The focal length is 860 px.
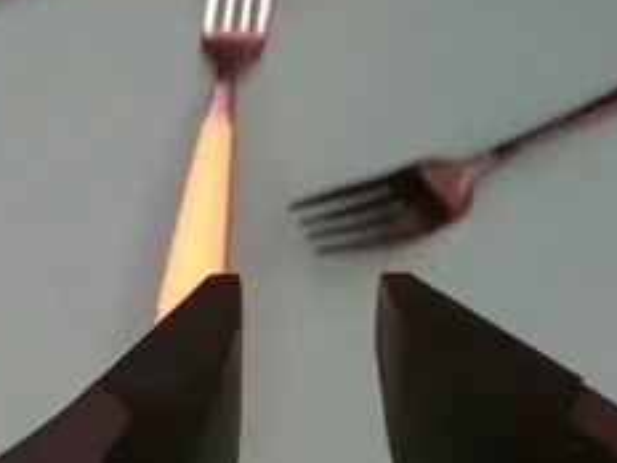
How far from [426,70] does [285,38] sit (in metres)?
0.05

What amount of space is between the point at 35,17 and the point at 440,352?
268mm

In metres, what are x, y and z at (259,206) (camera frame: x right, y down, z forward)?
(-0.017, -0.009, 0.280)

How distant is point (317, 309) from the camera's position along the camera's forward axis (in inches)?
10.38

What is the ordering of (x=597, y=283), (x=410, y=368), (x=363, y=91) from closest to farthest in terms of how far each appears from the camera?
(x=410, y=368)
(x=597, y=283)
(x=363, y=91)

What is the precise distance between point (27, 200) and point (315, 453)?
0.12 meters

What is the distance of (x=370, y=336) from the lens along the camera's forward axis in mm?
262

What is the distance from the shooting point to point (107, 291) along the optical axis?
0.845 feet

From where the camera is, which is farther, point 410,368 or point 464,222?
point 464,222

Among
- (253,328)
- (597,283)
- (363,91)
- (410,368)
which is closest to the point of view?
(410,368)

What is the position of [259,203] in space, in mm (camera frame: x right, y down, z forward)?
(-17, -9, 280)

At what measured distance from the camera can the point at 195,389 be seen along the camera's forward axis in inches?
2.89

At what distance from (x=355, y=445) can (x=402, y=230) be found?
0.07 metres

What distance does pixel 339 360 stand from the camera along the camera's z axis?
25.7 cm

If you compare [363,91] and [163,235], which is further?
[363,91]

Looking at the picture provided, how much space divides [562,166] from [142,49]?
0.15 metres

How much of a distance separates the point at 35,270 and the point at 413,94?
14.5 cm

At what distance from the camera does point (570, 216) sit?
0.960 ft

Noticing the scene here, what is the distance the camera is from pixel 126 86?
297 mm

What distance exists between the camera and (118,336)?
25.1cm

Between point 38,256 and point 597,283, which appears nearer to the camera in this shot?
point 38,256

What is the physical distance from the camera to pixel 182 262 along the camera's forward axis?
0.837 feet

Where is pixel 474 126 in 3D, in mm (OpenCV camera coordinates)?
(57, -37, 307)
